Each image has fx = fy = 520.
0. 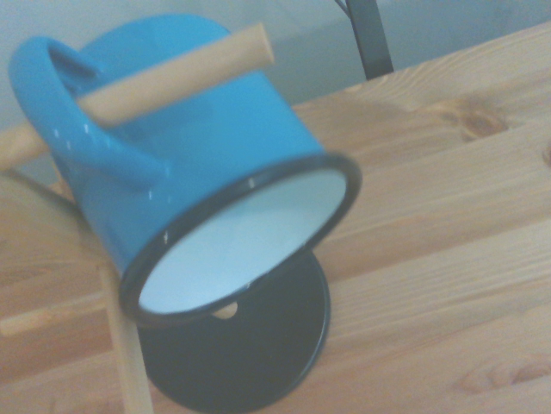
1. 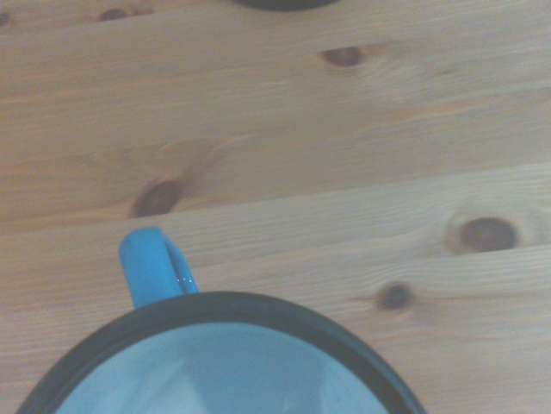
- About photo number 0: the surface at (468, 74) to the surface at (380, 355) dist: 0.244 meters
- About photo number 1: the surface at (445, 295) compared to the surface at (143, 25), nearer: The surface at (445, 295)
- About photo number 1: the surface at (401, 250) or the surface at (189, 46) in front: The surface at (401, 250)
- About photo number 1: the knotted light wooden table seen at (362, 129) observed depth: 0.317 meters
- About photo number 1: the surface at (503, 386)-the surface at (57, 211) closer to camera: The surface at (503, 386)
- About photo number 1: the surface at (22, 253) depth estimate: 0.322 meters
